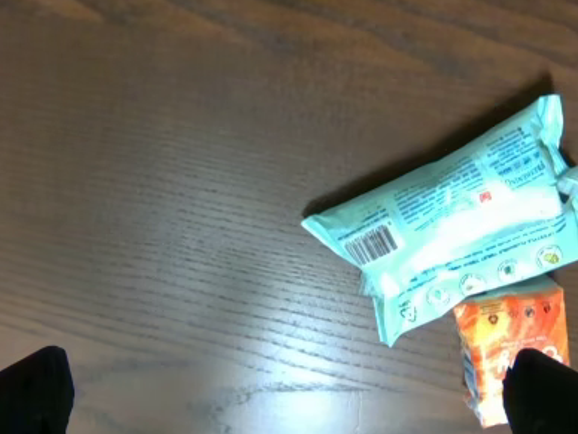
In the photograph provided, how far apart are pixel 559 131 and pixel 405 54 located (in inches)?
3.22

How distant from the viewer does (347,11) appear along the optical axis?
0.227 meters

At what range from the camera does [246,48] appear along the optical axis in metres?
0.234

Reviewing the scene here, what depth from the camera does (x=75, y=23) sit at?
0.233 meters

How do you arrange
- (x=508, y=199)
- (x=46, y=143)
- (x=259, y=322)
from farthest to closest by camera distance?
(x=259, y=322) > (x=46, y=143) > (x=508, y=199)

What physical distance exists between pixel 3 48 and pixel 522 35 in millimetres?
254

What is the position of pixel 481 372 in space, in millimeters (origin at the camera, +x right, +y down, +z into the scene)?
(97, 78, 245)

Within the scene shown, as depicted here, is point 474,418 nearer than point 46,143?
No

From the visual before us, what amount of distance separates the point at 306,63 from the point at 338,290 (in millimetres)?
122

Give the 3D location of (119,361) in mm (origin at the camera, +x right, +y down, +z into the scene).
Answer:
(-101, 86, 290)

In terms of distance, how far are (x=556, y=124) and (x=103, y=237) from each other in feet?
0.782

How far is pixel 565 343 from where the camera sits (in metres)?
0.239

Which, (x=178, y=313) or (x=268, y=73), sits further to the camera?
(x=178, y=313)

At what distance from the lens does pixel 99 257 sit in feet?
0.885

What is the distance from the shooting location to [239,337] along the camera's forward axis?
0.281 meters

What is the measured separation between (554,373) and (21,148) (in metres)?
0.261

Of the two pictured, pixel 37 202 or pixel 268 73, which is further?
pixel 37 202

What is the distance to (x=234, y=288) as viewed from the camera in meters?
0.272

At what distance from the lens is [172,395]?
29.5 centimetres

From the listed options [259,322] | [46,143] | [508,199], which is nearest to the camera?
[508,199]

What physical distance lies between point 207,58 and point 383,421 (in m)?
0.231

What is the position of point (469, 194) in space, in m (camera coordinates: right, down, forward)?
(0.084, -0.011, 0.226)

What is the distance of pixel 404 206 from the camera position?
0.232 m
